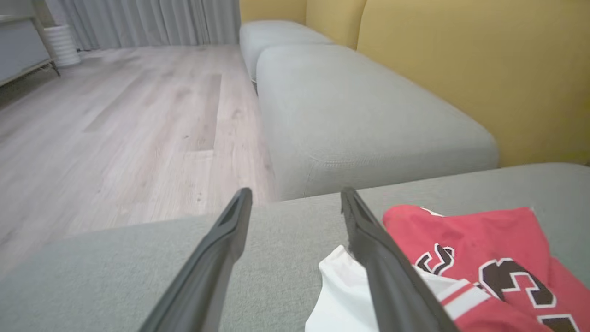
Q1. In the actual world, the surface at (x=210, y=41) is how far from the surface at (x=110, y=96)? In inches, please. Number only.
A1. 73.0

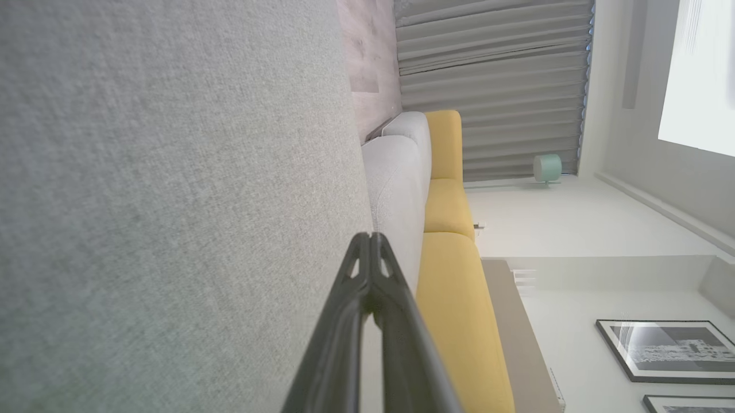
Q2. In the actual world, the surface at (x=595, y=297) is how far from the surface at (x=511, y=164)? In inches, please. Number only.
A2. 81.6

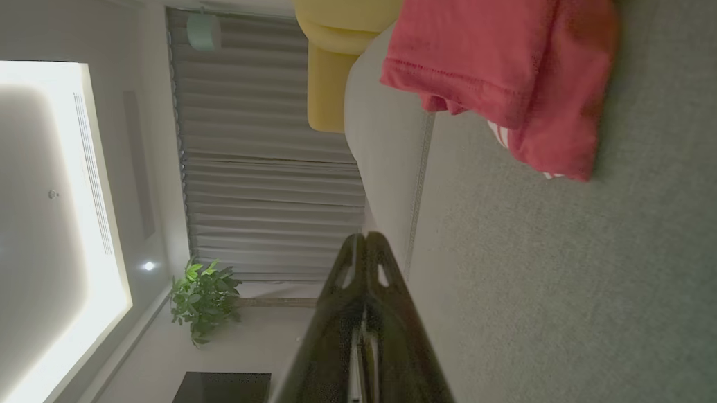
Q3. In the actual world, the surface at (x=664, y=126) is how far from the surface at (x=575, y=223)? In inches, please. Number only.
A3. 2.1

